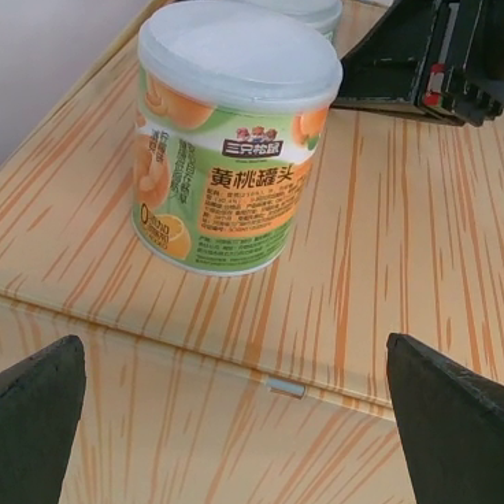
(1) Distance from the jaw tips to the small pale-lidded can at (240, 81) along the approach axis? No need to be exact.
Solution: 0.08 m
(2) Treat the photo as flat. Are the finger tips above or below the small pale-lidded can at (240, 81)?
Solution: below
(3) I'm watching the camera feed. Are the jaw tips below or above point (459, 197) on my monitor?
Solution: below
